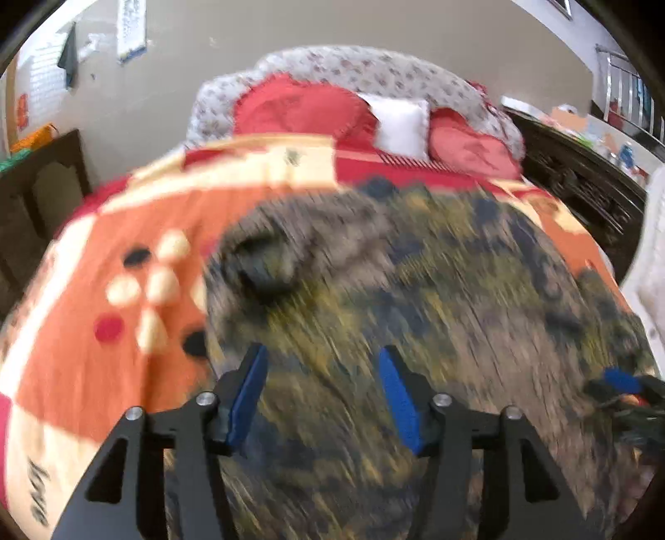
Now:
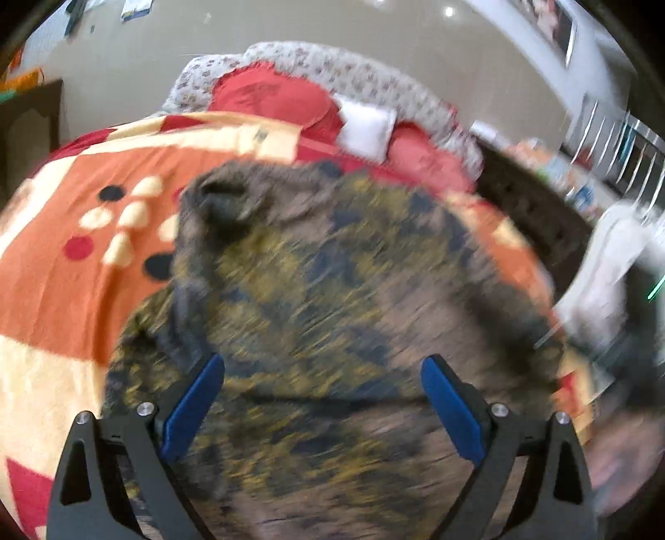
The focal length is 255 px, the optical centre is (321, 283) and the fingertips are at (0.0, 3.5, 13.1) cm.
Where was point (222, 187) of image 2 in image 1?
[257, 240]
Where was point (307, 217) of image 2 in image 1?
[361, 257]
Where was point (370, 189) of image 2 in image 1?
[427, 205]
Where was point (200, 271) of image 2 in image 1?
[242, 348]
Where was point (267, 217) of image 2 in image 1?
[314, 269]
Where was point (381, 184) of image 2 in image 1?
[437, 196]
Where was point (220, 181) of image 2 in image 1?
[253, 233]
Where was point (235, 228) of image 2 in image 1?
[278, 292]
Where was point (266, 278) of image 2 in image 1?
[325, 345]
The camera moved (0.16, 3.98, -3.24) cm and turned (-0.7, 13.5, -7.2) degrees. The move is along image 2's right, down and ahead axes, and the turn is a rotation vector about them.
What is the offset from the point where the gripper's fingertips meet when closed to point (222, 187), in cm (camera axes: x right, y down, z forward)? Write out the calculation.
In image 1: (257, 240)
Lens distortion: too large to triangulate
Depth by eye ~ 20.5 cm
Right of the camera ~ -8.9 cm
Down from the camera ~ -8.6 cm
Offset = (right, down, depth) - fingertips = (-8.9, -8.6, 20.5) - (0.0, 3.5, 13.1) = (-8.9, -12.1, 7.4) cm
Would the fingertips close on that exact spot? no
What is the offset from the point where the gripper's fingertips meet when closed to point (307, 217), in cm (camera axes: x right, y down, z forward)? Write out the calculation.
In image 1: (361, 257)
Lens distortion: small
Without the rotation = (361, 257) rotated by (0.7, -13.5, 7.2) degrees = (304, 256)
Disparity in y = 256 - 217 = 39 px
Pixels from centre = 256 - 283 = -27 px
Depth = (focal length * move down - pixels from centre * move ahead) / disparity = (255 * 3.98 - (-27) * (-3.24)) / 39 = (1014.9 - 87.48) / 39 = 927.42 / 39 = 23.8 cm
Right of the camera ~ -1.3 cm
Down from the camera ~ -6.4 cm
Offset = (right, down, depth) - fingertips = (-1.3, -6.4, 23.8) - (0.0, 3.5, 13.1) = (-1.3, -9.9, 10.7) cm
Would the fingertips close on that exact spot? no
